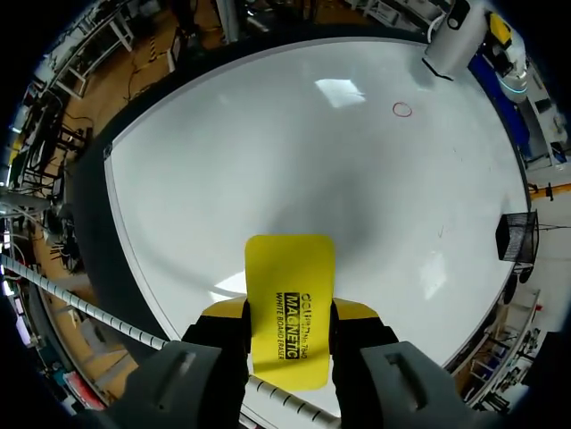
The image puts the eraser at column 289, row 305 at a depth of 0.092 m.
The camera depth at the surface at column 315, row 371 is 0.085 m.
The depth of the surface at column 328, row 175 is 0.171 m.
